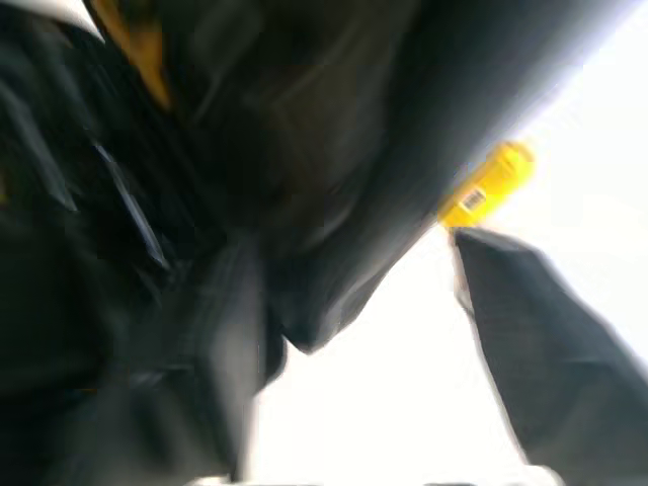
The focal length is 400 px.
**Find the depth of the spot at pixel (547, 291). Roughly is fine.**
7 centimetres

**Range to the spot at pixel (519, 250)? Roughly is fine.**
8 centimetres

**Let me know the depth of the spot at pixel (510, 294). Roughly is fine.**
7 centimetres

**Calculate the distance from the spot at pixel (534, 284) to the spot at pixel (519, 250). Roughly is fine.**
1 centimetre

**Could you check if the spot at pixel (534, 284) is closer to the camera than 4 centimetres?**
no

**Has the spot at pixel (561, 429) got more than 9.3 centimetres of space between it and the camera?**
no

